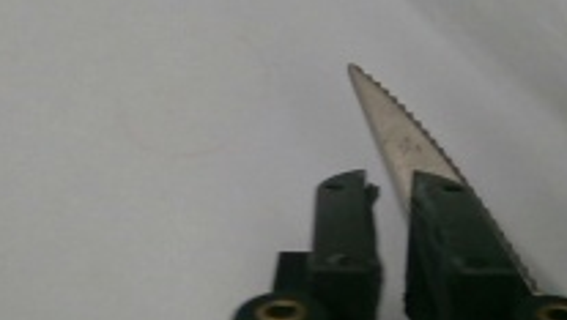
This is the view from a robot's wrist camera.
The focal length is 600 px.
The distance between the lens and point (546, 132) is 0.135 m.
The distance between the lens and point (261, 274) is 0.130 m.
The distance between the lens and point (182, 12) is 0.170 m.
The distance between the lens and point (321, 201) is 0.092 m.
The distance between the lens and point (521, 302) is 0.069 m.
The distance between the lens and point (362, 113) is 0.144 m.
